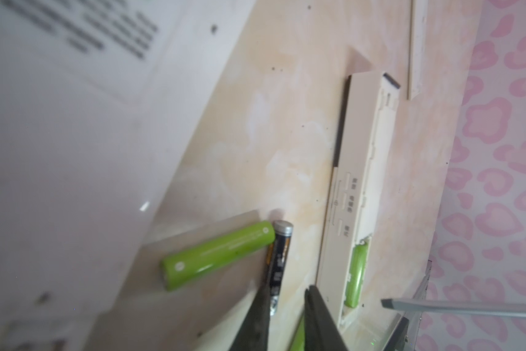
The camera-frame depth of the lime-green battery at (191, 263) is 6.9 centimeters.
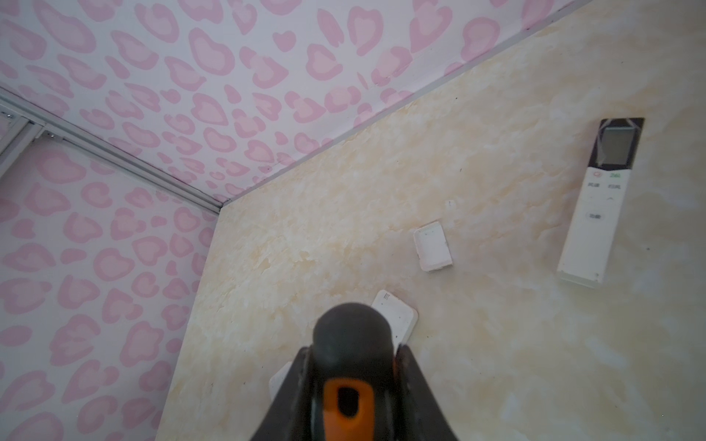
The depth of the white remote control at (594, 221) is 21.4 centimeters.
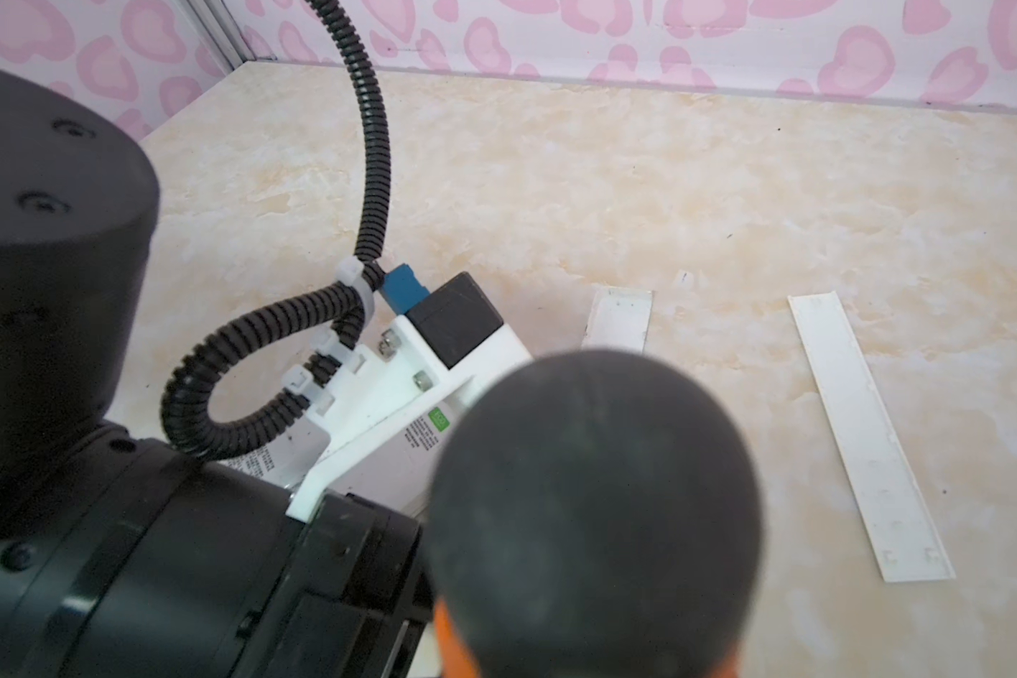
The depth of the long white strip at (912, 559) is 21.4 centimeters.
